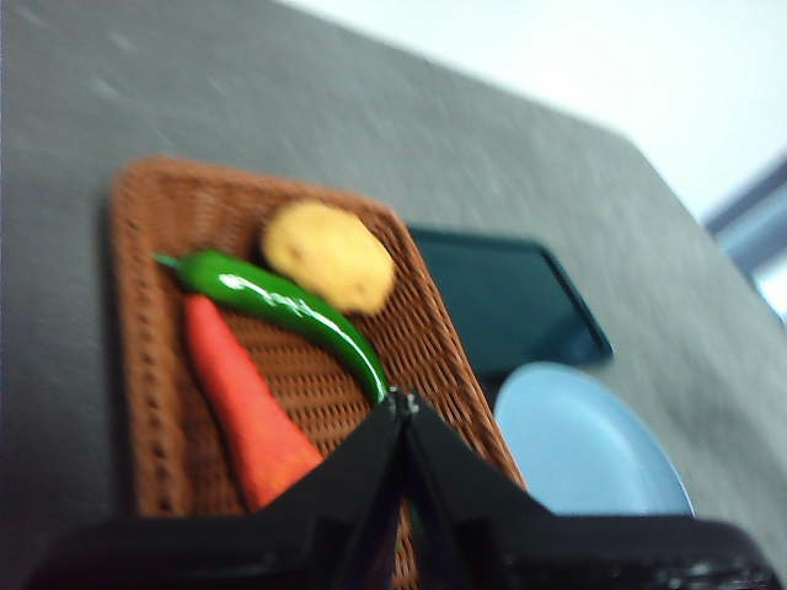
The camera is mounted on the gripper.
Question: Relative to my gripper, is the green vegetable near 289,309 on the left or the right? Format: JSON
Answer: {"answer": "left"}

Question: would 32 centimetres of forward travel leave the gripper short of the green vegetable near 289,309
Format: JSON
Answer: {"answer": false}

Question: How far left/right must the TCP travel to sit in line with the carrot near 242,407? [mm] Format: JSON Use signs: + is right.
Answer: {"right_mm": -80}

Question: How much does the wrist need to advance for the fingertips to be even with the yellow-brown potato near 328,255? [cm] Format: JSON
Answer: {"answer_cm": 21}

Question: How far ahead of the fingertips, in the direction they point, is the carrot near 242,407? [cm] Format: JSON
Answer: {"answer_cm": 13}

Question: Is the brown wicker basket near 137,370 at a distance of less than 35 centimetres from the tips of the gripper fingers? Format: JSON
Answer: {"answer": true}

